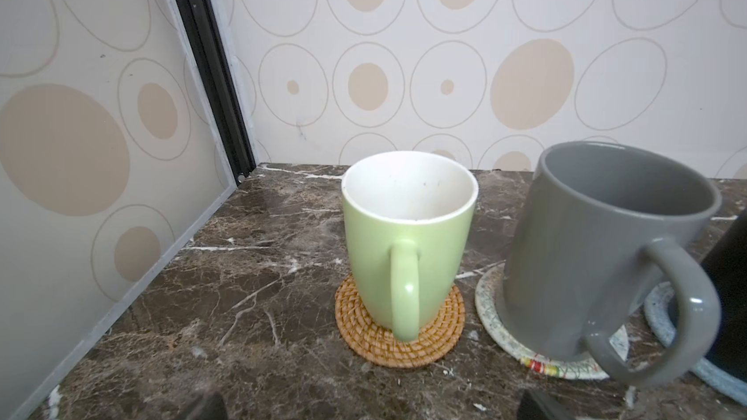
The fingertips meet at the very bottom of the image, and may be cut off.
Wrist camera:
Q1. How far away from the fingertips is the grey mug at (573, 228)? (in m) Tell me briefly.
A1. Around 0.131 m to the grey mug.

Q2. Looking at the image, is the pale green ceramic cup situated on the gripper's left or right? Tell me briefly.
A2. My answer: right.

Q3. What's the z-distance of the pale green ceramic cup from the camera? (in m) Answer in a sentence.
A3. It's roughly 0.226 m from the lens.

